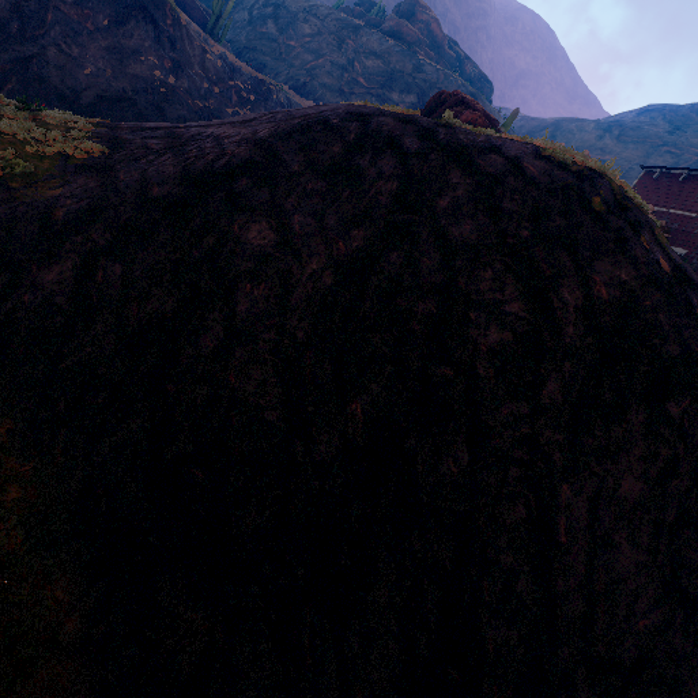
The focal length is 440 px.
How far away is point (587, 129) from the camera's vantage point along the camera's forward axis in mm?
62019

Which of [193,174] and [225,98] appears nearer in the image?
[193,174]

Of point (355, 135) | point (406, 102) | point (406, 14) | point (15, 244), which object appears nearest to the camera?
point (15, 244)

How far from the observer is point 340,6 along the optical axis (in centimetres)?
5419

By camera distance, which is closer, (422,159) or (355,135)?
(422,159)

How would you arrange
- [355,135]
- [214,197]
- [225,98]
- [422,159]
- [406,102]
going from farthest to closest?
[406,102]
[225,98]
[355,135]
[422,159]
[214,197]

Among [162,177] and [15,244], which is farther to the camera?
[162,177]

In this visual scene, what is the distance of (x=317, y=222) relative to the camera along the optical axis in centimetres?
884

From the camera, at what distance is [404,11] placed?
167 feet

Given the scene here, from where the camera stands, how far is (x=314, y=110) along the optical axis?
46.2 ft

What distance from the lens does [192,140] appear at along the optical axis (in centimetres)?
1163

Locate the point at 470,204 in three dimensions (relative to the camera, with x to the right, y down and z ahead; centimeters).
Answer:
(233, -287, 877)

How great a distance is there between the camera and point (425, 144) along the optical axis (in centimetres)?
1028

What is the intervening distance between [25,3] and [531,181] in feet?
78.7

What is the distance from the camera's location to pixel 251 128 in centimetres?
1230

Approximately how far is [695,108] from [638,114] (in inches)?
244

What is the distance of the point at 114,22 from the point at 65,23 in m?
3.04

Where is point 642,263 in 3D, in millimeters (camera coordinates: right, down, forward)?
(5008, -1497, 7908)

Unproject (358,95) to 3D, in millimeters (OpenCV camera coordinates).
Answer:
(716, -25423, 43498)

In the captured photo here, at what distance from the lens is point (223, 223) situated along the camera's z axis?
867 centimetres

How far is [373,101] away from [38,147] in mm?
40401

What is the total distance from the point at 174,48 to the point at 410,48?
32033mm

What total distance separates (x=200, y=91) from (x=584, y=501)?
29918mm
